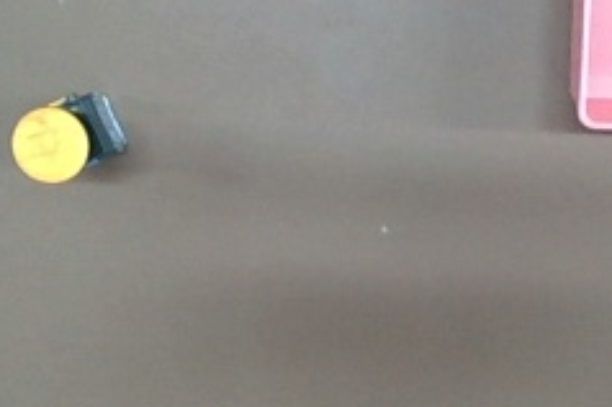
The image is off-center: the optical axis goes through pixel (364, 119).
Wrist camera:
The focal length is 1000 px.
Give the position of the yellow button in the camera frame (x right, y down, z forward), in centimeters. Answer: (-15.7, 1.0, 50.3)
